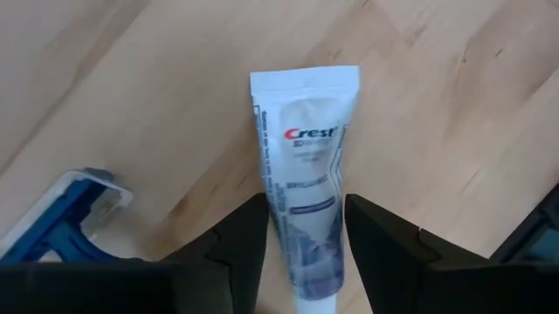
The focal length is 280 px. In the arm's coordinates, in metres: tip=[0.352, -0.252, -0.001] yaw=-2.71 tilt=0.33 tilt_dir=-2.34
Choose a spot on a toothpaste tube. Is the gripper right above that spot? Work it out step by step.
Toothpaste tube: pixel (303, 166)
Going straight down, the gripper lands at: (308, 208)
Gap right in the image: about -0.006 m
Gap up in the image: about 0.019 m
Image right, in the arm's axes = (cos(yaw), sin(yaw)) = (cos(-2.71), sin(-2.71)) = (-0.908, -0.418)
Image up, in the arm's axes = (-sin(yaw), cos(yaw)) = (0.418, -0.908)
Move = gap right * image right + gap up * image up = -0.006 * (-0.908, -0.418) + 0.019 * (0.418, -0.908) = (0.013, -0.015) m
Goal = tip + move = (0.352, -0.252) + (0.013, -0.015) = (0.365, -0.267) m
Distance to move = sqrt(0.013^2 + (-0.015)^2) = 0.01985 m
Lined up (within 0.02 m)? 0.01985 < 0.02, so yes
